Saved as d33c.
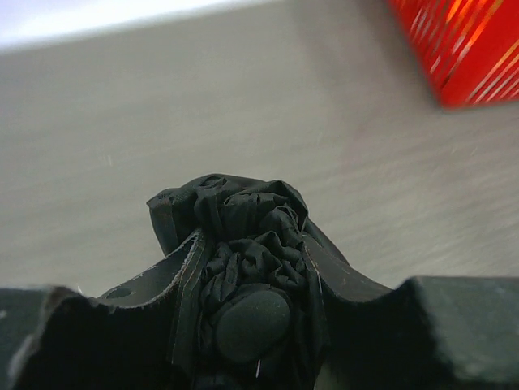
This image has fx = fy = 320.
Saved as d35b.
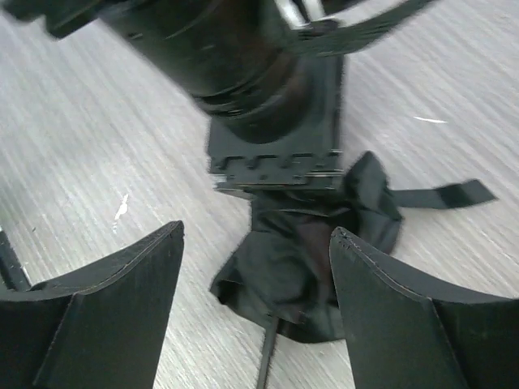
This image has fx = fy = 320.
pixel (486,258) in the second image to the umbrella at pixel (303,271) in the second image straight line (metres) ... 0.161
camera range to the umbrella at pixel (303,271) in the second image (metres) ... 0.209
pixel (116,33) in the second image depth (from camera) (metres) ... 0.098
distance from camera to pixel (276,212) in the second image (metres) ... 0.215
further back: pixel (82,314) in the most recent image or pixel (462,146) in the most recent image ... pixel (462,146) in the most recent image
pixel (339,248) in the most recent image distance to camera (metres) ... 0.132
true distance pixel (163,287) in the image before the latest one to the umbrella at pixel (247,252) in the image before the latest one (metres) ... 0.030
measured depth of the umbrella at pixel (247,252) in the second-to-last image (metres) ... 0.103
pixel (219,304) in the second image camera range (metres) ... 0.258
